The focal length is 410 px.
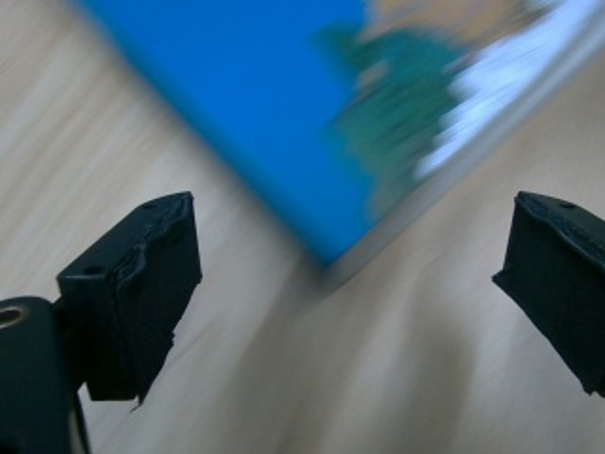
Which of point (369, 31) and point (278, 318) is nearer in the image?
point (278, 318)

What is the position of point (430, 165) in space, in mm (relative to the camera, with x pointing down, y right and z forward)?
(-22, 46, 144)

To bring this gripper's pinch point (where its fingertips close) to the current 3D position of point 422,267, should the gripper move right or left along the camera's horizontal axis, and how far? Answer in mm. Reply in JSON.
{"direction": "right", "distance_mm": 22}

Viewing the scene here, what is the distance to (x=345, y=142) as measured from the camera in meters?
0.150

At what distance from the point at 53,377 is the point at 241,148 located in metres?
0.108

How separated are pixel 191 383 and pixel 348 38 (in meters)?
0.145

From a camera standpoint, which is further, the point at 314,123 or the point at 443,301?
the point at 314,123

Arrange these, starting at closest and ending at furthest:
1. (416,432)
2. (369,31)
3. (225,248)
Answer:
(416,432), (225,248), (369,31)

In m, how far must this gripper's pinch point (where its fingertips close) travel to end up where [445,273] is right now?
0.036

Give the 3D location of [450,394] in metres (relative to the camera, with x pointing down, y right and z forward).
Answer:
(0.047, 0.042, 0.113)

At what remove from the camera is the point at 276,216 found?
0.139 metres

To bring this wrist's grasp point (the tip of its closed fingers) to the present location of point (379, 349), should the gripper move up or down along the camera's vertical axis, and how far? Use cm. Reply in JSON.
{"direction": "down", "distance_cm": 3.4}

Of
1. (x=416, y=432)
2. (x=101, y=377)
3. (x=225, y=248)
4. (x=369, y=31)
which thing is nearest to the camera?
(x=101, y=377)

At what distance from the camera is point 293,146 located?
0.151m

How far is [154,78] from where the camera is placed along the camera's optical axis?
6.66 inches

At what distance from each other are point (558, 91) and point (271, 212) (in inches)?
4.80

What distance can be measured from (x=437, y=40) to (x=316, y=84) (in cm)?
5.6

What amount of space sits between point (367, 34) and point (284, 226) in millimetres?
95

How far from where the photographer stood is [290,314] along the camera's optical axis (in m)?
0.126

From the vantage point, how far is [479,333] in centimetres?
11.9

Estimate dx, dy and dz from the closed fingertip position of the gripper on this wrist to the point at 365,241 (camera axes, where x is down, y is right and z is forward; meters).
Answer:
(0.003, 0.005, 0.023)

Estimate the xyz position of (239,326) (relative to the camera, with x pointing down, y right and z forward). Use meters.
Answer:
(0.030, -0.019, 0.126)

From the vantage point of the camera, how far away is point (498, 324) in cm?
12.0

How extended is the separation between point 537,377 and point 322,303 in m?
0.065

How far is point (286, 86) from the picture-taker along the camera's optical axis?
0.536 feet

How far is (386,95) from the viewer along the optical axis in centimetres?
15.8

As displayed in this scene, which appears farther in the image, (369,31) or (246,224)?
(369,31)
